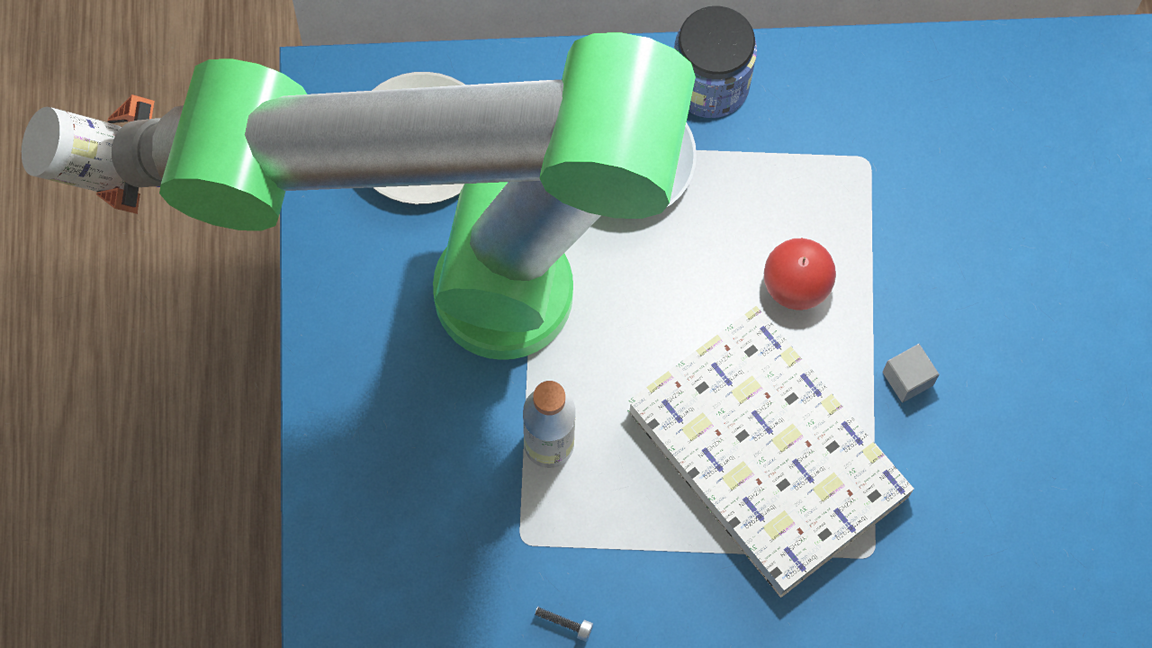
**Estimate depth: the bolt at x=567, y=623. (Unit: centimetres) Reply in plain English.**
Maybe 210 cm.

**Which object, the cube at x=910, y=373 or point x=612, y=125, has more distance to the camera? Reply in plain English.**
The cube at x=910, y=373 is farther.

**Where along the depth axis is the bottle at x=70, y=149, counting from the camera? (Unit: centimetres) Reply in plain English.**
The depth is 203 cm.

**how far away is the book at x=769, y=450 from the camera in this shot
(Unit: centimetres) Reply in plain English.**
214 cm or so.

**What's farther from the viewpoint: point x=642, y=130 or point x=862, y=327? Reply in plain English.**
Point x=862, y=327 is farther.

